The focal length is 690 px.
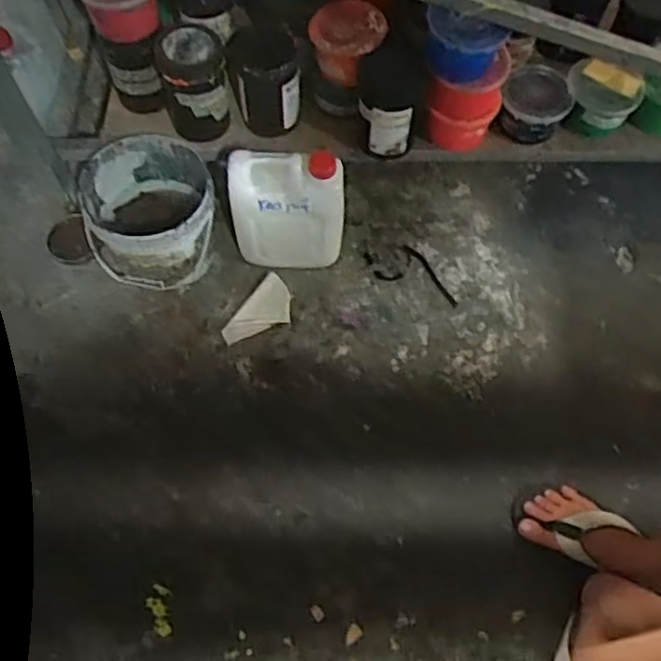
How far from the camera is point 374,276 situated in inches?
51.11

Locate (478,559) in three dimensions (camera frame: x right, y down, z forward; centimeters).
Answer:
(23.4, 36.3, 109.1)

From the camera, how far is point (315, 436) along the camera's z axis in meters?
1.178

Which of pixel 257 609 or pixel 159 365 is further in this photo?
pixel 159 365

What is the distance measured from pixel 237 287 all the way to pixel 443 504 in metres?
0.536

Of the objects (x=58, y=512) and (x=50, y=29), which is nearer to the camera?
(x=58, y=512)

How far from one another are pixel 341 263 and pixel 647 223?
60.8 cm

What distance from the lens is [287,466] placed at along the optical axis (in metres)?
1.161

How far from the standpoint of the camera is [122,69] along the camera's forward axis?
1.165 meters

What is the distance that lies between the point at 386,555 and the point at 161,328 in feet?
1.826

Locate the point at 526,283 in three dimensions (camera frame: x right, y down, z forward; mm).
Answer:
(369, -89, 1299)

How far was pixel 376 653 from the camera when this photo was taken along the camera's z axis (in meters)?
1.050

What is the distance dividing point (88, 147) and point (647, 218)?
1071mm

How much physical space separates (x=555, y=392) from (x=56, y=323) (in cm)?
89.6

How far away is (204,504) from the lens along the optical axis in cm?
114.3

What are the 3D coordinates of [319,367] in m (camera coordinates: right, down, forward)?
(-0.019, 0.065, 1.211)

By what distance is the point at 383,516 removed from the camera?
1123 millimetres

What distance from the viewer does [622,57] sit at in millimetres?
1134

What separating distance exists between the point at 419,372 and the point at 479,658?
46.4 cm

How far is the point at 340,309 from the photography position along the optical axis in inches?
50.09
